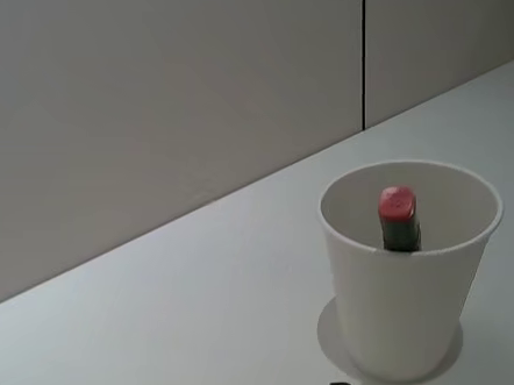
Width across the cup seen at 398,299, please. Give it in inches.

About 3.1 inches across.

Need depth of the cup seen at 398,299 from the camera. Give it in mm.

It's 226 millimetres away.

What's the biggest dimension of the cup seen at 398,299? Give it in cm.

Roughly 12.5 centimetres.

